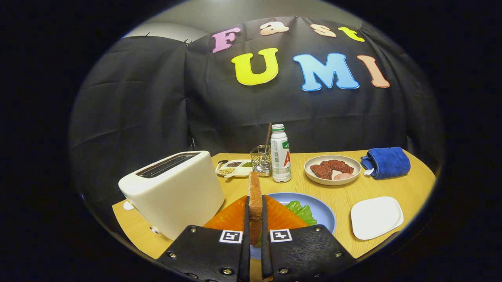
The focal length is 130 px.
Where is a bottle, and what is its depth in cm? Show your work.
Position in the image: (280, 154)
Endpoints: (270, 153), (289, 152)
Size in pixels = √((289 - 270)² + (153 - 152)²) = 19 px
True size ≈ 5.7 cm
Depth = focal length · true size / size in pixels = 130 · 5.7 / 19 = 39.0 cm
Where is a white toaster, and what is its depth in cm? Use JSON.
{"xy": [174, 188], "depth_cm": 15.2}
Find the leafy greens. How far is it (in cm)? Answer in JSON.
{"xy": [301, 211], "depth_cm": 20.2}
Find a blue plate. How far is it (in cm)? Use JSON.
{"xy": [319, 209], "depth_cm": 19.8}
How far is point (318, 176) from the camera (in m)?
0.35
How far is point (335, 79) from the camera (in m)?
0.50
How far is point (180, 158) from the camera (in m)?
0.26
